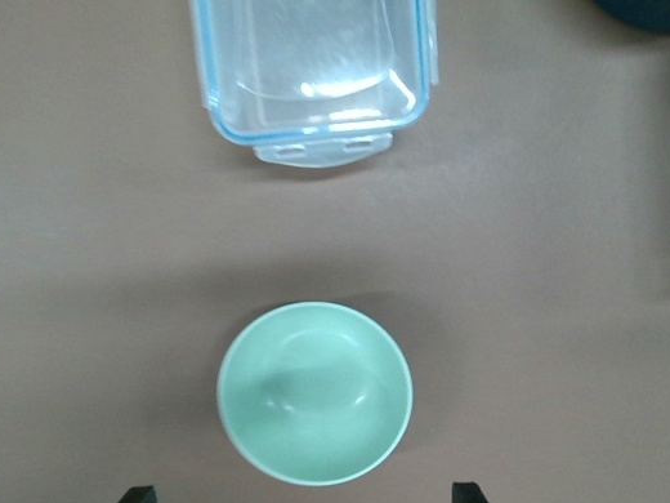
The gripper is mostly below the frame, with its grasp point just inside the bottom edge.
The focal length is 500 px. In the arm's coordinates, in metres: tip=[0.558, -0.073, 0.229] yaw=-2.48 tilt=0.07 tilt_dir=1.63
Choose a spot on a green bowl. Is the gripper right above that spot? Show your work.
Green bowl: pixel (313, 379)
Where the gripper would land: (332, 337)
Error right in the image: about -0.016 m
Error up in the image: about -0.035 m
Image right, in the arm's axes = (cos(yaw), sin(yaw)) = (cos(-2.48), sin(-2.48)) = (-0.789, -0.614)
Image up, in the arm's axes = (-sin(yaw), cos(yaw)) = (0.614, -0.789)
Move = error right * image right + error up * image up = -0.016 * (-0.789, -0.614) + (-0.035) * (0.614, -0.789) = (-0.009, 0.037) m
Goal = tip + move = (0.558, -0.073) + (-0.009, 0.037) = (0.549, -0.036) m
Distance to move = sqrt((-0.009)^2 + 0.037^2) = 0.038 m
Lined up (within 0.02 m)? 0.038 >= 0.02, so no
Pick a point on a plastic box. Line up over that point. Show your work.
Plastic box: pixel (311, 83)
Where the gripper would land: (332, 337)
Error right in the image: about -0.011 m
Error up in the image: about 0.177 m
Image right, in the arm's axes = (cos(yaw), sin(yaw)) = (cos(-2.48), sin(-2.48)) = (-0.789, -0.614)
Image up, in the arm's axes = (-sin(yaw), cos(yaw)) = (0.614, -0.789)
Move = error right * image right + error up * image up = -0.011 * (-0.789, -0.614) + 0.177 * (0.614, -0.789) = (0.117, -0.133) m
Goal = tip + move = (0.558, -0.073) + (0.117, -0.133) = (0.675, -0.206) m
Distance to move = sqrt(0.117^2 + (-0.133)^2) = 0.177 m
Lined up already (within 0.02 m)? 0.177 >= 0.02, so no
